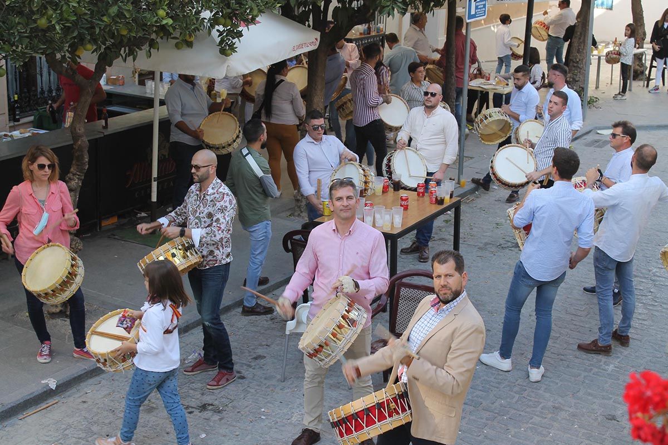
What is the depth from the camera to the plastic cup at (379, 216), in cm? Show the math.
Opposite edges: (379, 205), (379, 228)
Actual span across the view ≈ 22.8 cm
Apparent span = 228 - 205 = 23 px
Focal length ≈ 800 px
Distance = focal length · actual span / apparent span = 800 · 22.8 / 23 = 793.0 cm
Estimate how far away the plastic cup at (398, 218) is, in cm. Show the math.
Opposite edges: (398, 206), (398, 228)
Actual span across the view ≈ 21.9 cm
Apparent span = 228 - 206 = 22 px
Distance = focal length · actual span / apparent span = 800 · 21.9 / 22 = 796.4 cm
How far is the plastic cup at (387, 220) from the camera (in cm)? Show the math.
Opposite edges: (388, 209), (386, 231)
Actual span across the view ≈ 21.8 cm
Apparent span = √((388 - 386)² + (231 - 209)²) = 22 px
Distance = focal length · actual span / apparent span = 800 · 21.8 / 22 = 792.7 cm
